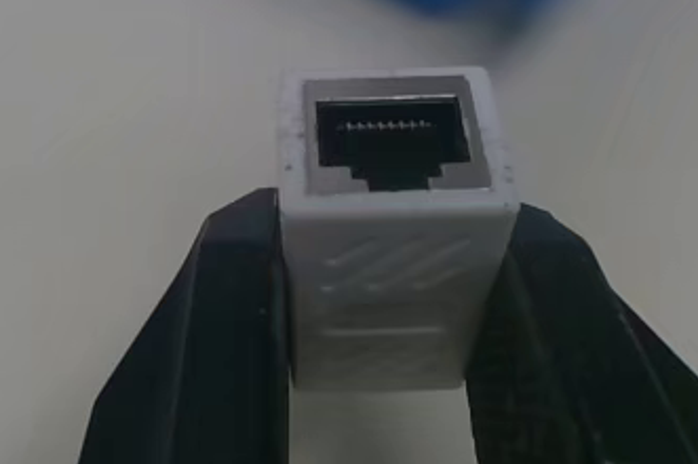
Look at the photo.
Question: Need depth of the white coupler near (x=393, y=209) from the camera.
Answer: 73 millimetres

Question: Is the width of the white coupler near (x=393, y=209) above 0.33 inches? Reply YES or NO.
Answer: YES

